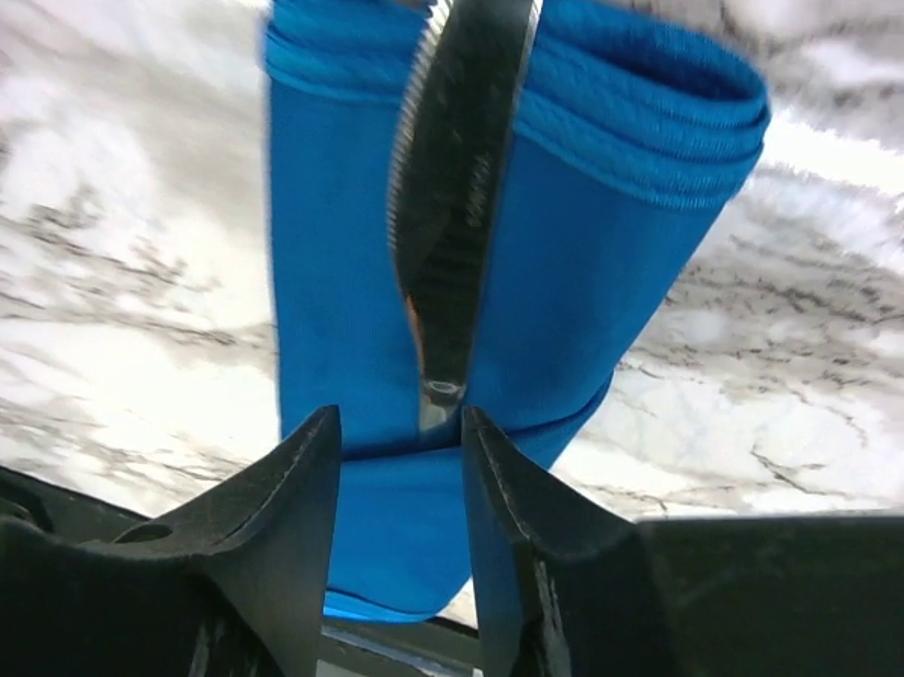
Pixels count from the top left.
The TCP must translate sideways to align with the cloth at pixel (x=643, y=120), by 4.1 cm right.
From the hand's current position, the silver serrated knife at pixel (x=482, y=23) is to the right.
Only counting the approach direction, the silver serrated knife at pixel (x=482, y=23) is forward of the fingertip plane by 1.9 cm.
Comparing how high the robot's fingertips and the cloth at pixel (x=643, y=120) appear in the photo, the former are lower.
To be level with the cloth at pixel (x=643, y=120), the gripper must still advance 0.8 cm.
